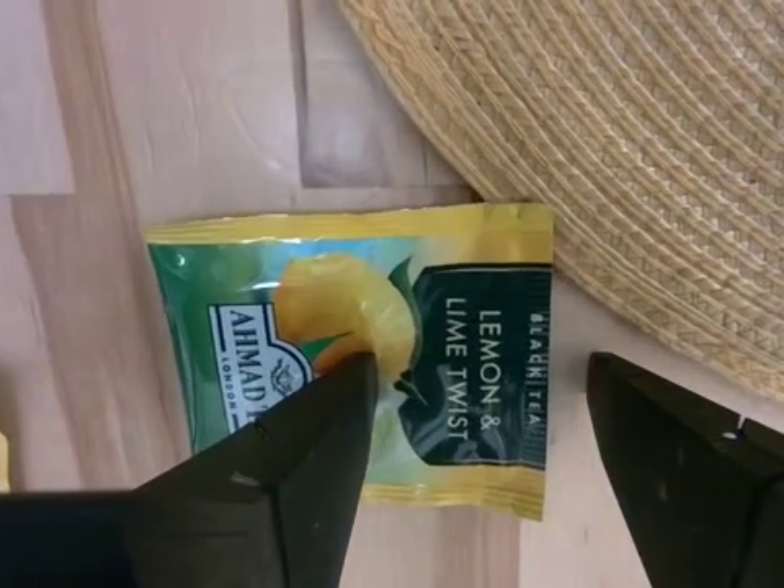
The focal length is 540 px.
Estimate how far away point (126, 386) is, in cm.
11.0
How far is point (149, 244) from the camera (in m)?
0.101
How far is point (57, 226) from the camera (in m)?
0.101
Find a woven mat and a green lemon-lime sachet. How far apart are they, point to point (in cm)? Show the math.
Woven mat: pixel (739, 180), depth ≈ 9.9 cm
Green lemon-lime sachet: pixel (396, 368), depth ≈ 10.3 cm
Difference in the image plane ≈ 7.3 cm
Depth difference = 10.3 - 9.9 = 0.4 cm
Straight-line distance = √(difference in the image plane² + depth difference²) = √(7.3² + 0.4²) = 7.3 cm
